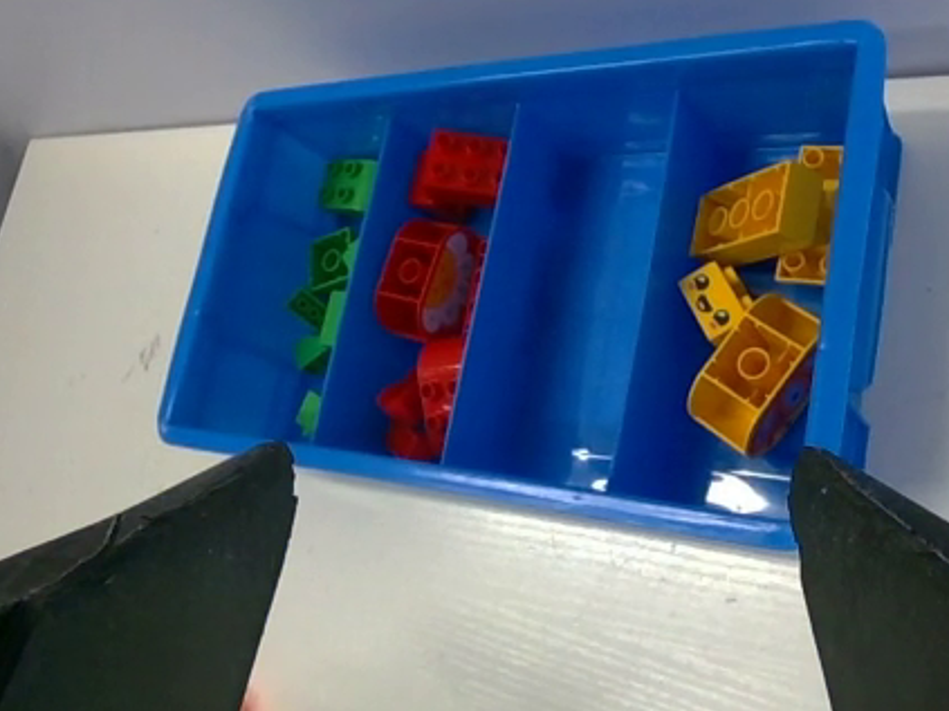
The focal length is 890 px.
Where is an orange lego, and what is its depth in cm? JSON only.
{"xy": [748, 395], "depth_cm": 36.2}
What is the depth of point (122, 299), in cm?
64.4
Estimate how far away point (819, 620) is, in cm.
13.0
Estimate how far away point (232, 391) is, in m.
0.487
